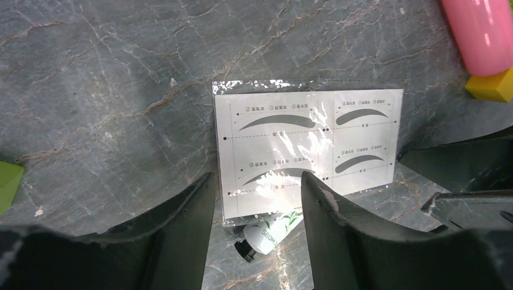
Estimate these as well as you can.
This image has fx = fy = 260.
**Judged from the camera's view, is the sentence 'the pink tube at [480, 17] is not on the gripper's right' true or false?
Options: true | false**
false

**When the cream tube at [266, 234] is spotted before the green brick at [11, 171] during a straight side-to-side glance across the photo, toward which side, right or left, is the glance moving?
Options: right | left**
left

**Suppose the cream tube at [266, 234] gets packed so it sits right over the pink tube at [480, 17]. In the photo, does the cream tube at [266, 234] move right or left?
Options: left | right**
right

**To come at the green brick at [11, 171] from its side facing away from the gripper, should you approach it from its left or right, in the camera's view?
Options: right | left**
left

